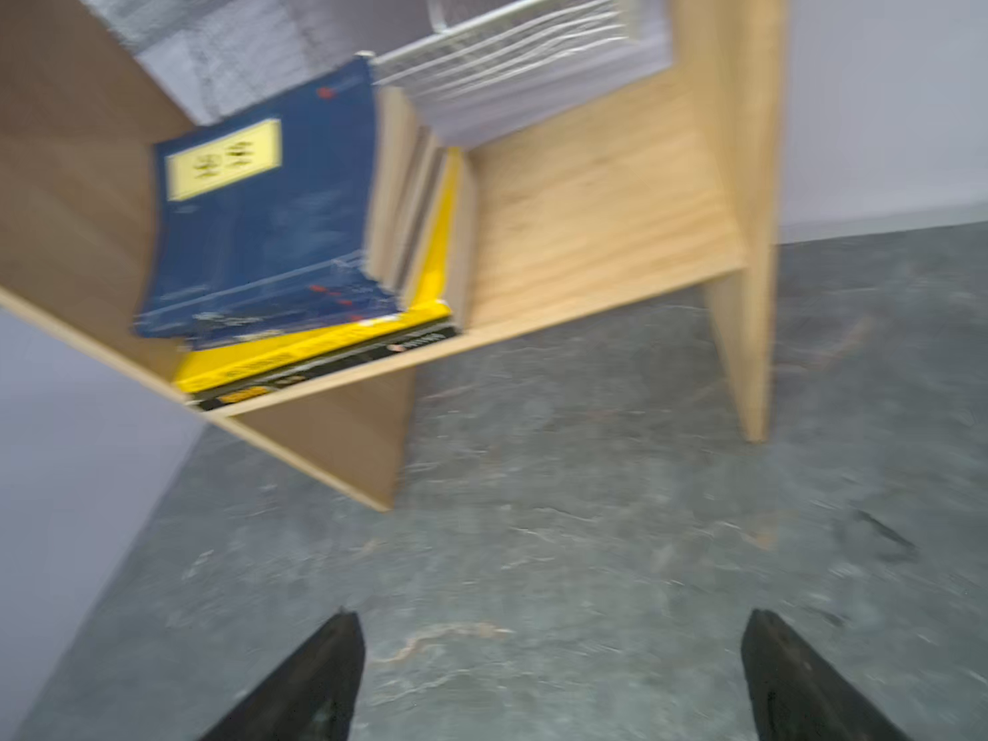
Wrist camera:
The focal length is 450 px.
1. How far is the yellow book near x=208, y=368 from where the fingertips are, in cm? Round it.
approx. 32 cm
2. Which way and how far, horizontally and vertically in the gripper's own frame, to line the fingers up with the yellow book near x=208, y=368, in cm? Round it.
left by 23 cm / down by 4 cm
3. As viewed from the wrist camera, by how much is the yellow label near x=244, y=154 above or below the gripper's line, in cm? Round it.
up by 8 cm
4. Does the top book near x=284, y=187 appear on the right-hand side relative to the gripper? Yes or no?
no
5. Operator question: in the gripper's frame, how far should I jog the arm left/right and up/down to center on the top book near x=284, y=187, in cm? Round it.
left by 16 cm / up by 6 cm
